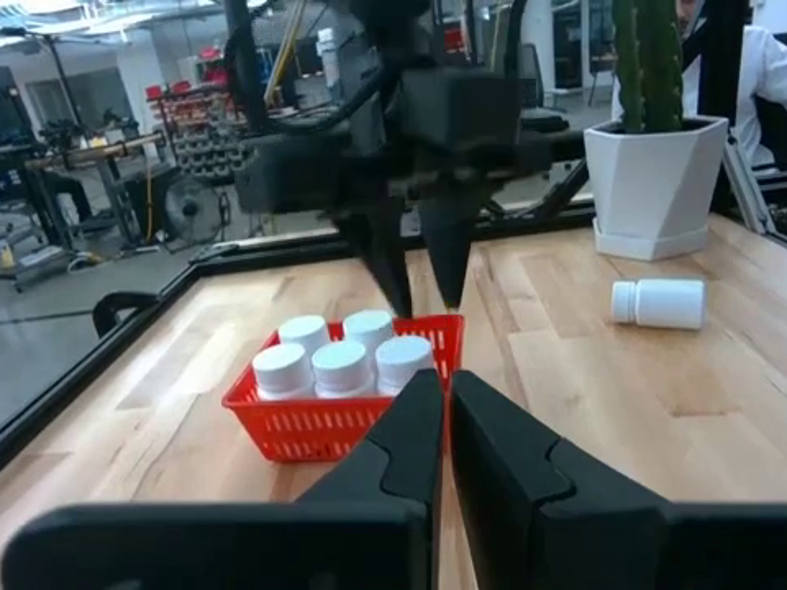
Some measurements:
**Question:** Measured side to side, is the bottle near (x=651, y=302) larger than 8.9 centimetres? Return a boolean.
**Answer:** False

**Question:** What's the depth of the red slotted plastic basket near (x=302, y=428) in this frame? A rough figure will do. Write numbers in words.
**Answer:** Thirty-three centimetres.

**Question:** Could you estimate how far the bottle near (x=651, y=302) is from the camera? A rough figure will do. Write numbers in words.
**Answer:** Forty-two centimetres.

